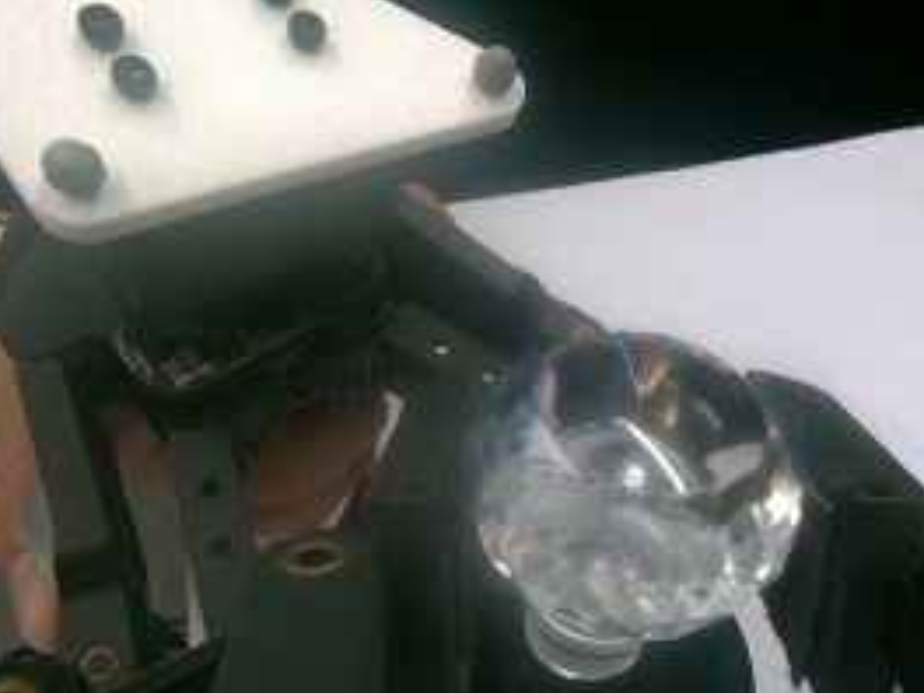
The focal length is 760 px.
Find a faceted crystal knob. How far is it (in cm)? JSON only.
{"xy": [638, 491], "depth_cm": 7.8}
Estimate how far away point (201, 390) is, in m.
0.13
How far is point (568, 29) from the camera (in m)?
0.99
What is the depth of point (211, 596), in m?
0.12
